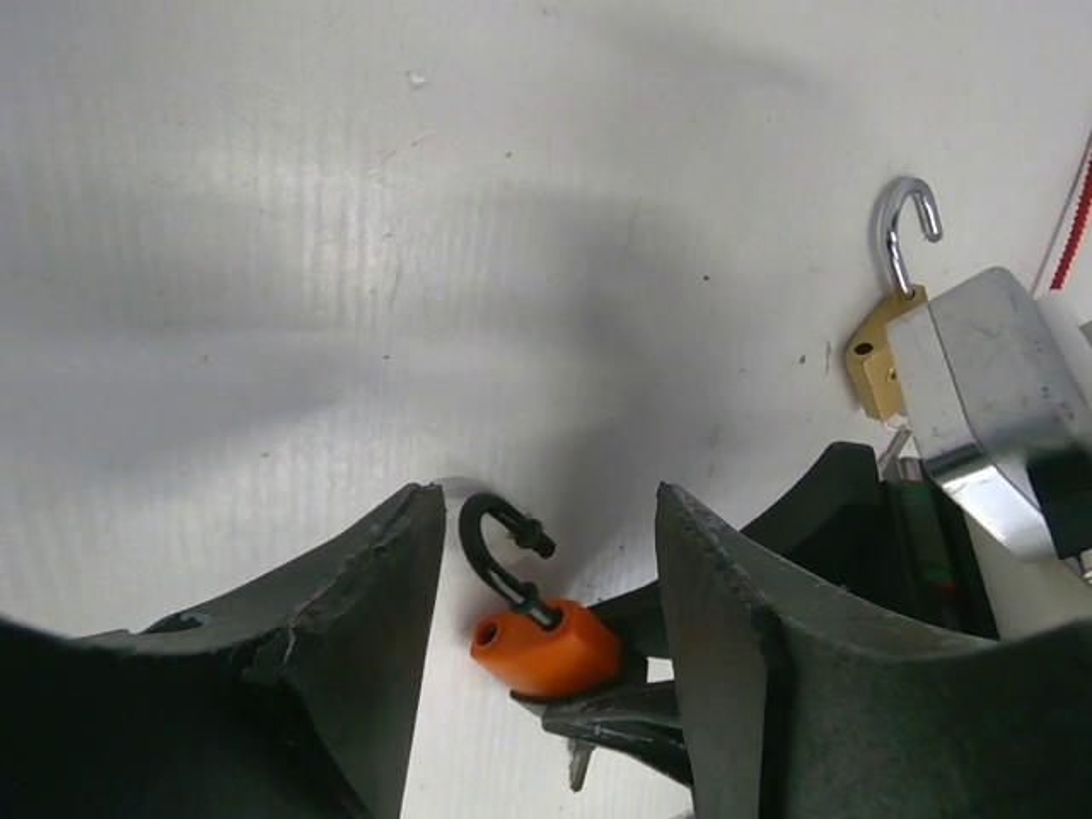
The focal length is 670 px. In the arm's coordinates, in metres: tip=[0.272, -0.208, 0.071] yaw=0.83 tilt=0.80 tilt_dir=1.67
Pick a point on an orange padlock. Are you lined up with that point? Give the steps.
Orange padlock: at (543, 647)
Going straight down, the gripper lands at: (441, 429)
Error right in the image ≈ 0.018 m
Error up in the image ≈ -0.065 m
Image right, in the arm's axes = (cos(yaw), sin(yaw)) = (cos(0.83), sin(0.83)) = (0.675, 0.738)
Image up, in the arm's axes = (-sin(yaw), cos(yaw)) = (-0.738, 0.675)
Move = error right * image right + error up * image up = 0.018 * (0.675, 0.738) + (-0.065) * (-0.738, 0.675) = (0.060, -0.031) m
New position = tip + move = (0.272, -0.208) + (0.060, -0.031) = (0.332, -0.239) m
Length of the move = sqrt(0.060^2 + (-0.031)^2) = 0.068 m
Lined up (within 0.02 m)? 0.068 >= 0.02, so no
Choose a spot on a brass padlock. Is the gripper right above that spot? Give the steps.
Brass padlock: at (871, 362)
Going straight down, the gripper lands at: (441, 429)
Error right in the image ≈ 0.184 m
Error up in the image ≈ -0.001 m
Image right, in the arm's axes = (cos(yaw), sin(yaw)) = (cos(0.83), sin(0.83)) = (0.675, 0.738)
Image up, in the arm's axes = (-sin(yaw), cos(yaw)) = (-0.738, 0.675)
Move = error right * image right + error up * image up = 0.184 * (0.675, 0.738) + (-0.001) * (-0.738, 0.675) = (0.125, 0.135) m
New position = tip + move = (0.272, -0.208) + (0.125, 0.135) = (0.397, -0.073) m
Length of the move = sqrt(0.125^2 + 0.135^2) = 0.184 m
Lined up (within 0.02 m)? 0.184 >= 0.02, so no
